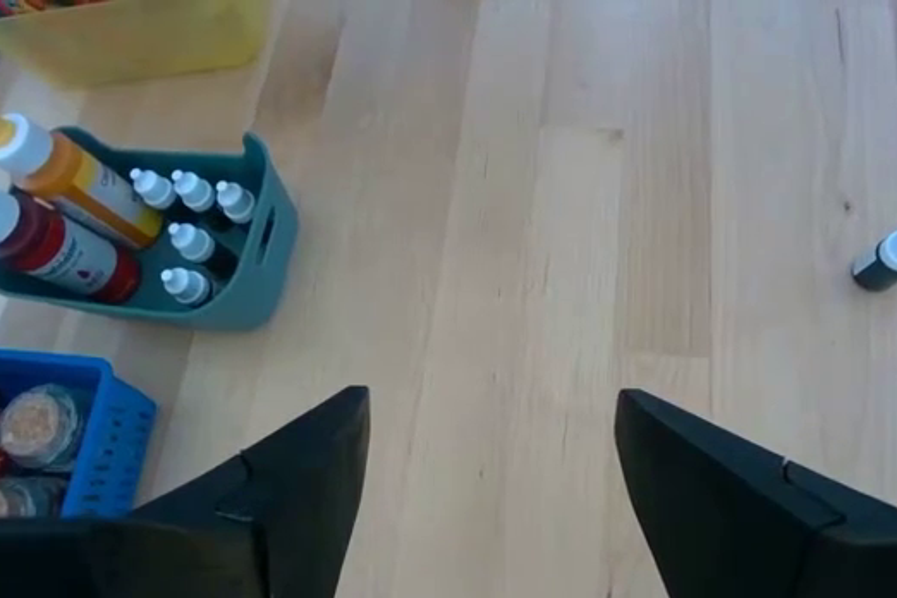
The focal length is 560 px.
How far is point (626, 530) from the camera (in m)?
0.252
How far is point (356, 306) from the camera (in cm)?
31.1
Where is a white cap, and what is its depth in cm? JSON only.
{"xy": [184, 282], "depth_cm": 28.7}
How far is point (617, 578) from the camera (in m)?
0.247
